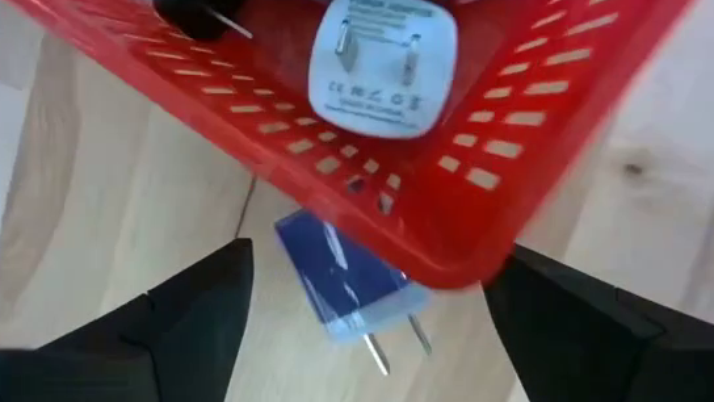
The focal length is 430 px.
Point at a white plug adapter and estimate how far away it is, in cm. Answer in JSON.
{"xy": [385, 44], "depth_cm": 9.9}
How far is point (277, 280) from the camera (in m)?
0.146
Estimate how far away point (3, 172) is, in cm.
15.9
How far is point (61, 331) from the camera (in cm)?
16.1
